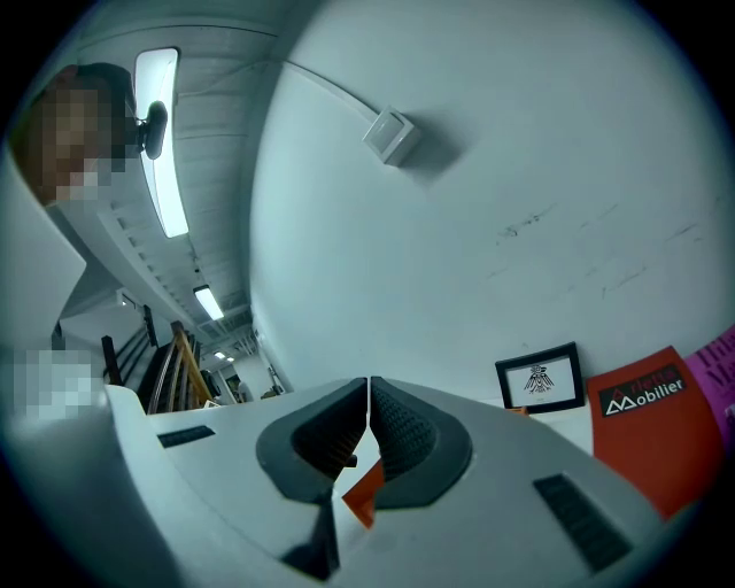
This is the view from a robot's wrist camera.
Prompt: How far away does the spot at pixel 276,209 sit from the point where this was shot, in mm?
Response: Looks like 764 mm.

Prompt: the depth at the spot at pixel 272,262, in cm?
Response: That's 104.2 cm.

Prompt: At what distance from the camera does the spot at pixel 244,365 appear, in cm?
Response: About 407.2 cm from the camera.

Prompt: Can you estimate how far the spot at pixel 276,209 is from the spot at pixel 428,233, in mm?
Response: It's about 791 mm.

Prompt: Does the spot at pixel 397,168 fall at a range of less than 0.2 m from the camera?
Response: no

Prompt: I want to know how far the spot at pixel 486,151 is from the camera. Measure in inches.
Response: It's about 7.6 in away.

